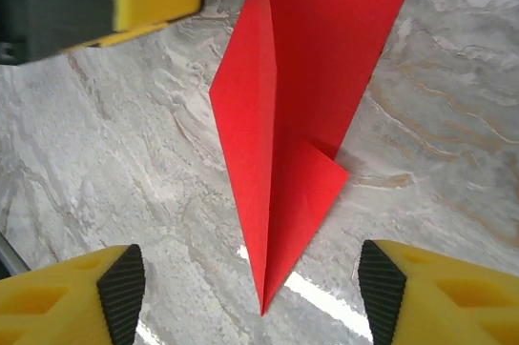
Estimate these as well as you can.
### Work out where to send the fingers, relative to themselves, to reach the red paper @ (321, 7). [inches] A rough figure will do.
right 1 inch, then up 2 inches, then forward 5 inches

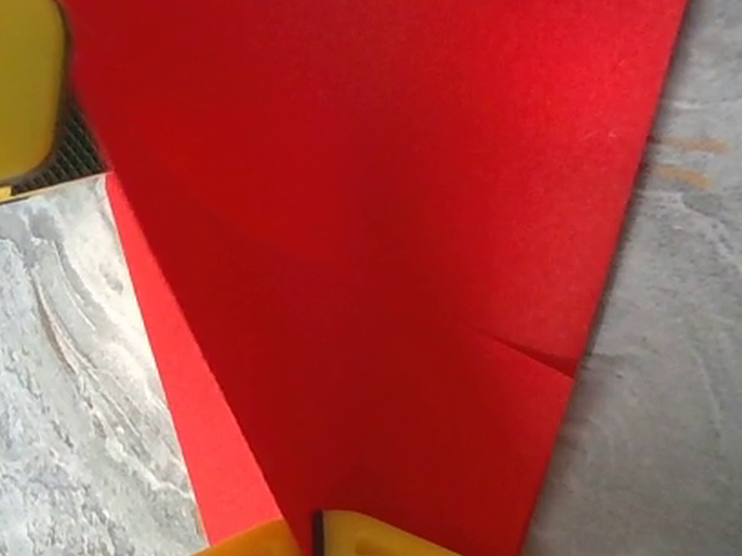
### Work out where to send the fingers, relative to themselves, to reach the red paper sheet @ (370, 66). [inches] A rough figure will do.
right 0 inches, then up 2 inches, then forward 1 inch

